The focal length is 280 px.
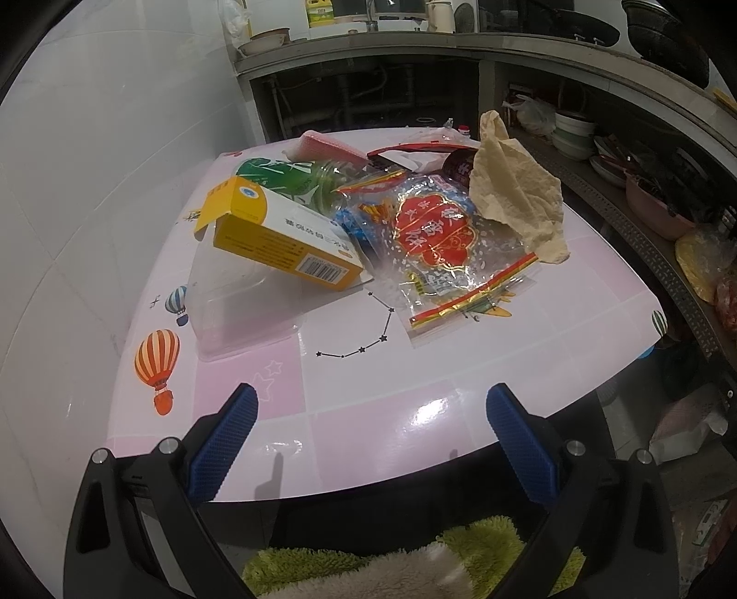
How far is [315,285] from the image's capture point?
245 mm

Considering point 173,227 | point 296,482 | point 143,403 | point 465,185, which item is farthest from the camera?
point 173,227

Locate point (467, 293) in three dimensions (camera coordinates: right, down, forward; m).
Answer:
(0.077, -0.011, 0.211)

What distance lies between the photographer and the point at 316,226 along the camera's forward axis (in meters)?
0.22

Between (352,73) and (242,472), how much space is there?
5.088 feet

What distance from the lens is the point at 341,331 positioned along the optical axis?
21.2 cm

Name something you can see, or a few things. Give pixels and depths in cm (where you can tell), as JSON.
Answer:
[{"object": "yellow box", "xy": [281, 240], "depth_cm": 17.9}, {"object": "green bottle", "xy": [295, 180], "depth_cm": 27.4}, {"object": "pink table", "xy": [368, 414], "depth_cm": 17.0}, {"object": "red-printed clear bag", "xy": [441, 249]}, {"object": "clear plastic container", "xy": [240, 303]}, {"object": "white tiled wall", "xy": [92, 161]}]

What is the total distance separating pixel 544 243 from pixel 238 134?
1058 mm

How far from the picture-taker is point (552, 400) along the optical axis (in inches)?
6.17

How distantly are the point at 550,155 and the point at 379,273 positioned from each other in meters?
0.89

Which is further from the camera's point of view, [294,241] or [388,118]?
[388,118]

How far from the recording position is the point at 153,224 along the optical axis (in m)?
0.33

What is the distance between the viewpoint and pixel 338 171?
258 millimetres

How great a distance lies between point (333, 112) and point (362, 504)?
1.64 metres

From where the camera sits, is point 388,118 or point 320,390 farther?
point 388,118

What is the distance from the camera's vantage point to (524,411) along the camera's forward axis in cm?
8.1

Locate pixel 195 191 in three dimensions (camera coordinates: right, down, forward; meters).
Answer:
(-0.345, -0.231, 0.452)

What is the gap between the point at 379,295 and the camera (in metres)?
0.23
